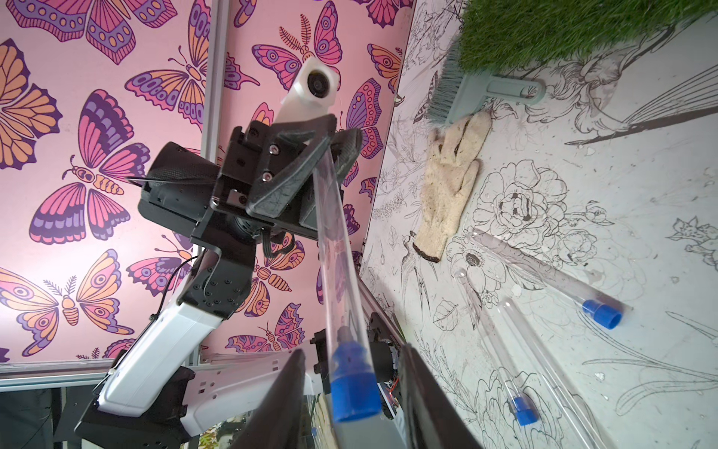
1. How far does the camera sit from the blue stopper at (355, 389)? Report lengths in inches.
3.0 in
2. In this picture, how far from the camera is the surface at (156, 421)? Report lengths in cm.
32.3 cm
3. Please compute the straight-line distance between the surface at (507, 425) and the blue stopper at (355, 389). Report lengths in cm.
30.1 cm
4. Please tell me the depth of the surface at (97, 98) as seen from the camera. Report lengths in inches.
19.5 in
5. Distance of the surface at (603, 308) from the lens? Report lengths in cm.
20.1 cm
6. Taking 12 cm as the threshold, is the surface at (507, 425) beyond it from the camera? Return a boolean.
true
